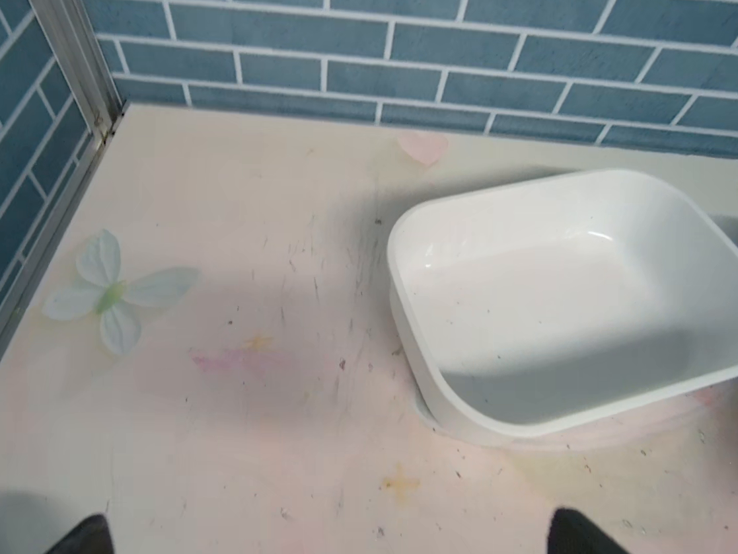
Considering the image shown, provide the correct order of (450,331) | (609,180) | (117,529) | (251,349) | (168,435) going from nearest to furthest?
(117,529) < (168,435) < (251,349) < (450,331) < (609,180)

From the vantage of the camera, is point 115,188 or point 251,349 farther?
point 115,188

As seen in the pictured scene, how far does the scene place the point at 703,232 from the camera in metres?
0.35

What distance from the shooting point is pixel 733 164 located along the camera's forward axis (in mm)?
507

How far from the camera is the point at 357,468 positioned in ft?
0.96

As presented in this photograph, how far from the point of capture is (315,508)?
277mm

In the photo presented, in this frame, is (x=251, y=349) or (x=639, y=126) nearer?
(x=251, y=349)

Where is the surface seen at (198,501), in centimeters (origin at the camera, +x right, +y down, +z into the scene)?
(-10.7, 13.0, 26.9)

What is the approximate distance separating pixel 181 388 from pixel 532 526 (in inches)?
9.59

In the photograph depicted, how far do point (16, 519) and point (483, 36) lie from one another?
50.1cm

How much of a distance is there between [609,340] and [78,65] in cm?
54.8

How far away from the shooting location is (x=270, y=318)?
0.34 meters

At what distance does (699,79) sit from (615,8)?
130 mm

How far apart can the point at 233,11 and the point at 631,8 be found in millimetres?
359

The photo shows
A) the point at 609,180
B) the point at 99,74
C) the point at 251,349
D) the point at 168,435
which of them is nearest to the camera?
the point at 168,435

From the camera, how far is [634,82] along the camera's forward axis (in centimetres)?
46.8

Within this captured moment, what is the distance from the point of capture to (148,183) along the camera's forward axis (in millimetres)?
405

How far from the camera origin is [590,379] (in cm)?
34.2

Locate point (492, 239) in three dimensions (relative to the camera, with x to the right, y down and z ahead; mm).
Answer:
(103, -29, 391)

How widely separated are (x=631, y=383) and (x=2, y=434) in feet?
1.44

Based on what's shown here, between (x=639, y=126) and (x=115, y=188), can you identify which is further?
(x=639, y=126)

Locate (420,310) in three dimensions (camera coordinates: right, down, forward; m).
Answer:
(0.038, 0.025, 0.355)

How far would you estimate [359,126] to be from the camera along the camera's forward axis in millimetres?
474
